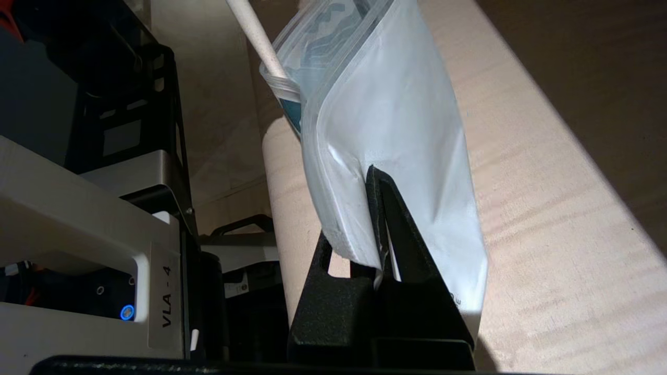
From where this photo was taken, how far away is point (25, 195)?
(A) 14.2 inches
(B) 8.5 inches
(B) 8.5 inches
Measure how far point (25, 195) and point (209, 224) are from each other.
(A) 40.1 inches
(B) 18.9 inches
(A) 40.1 inches
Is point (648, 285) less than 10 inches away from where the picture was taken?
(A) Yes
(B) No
(A) Yes
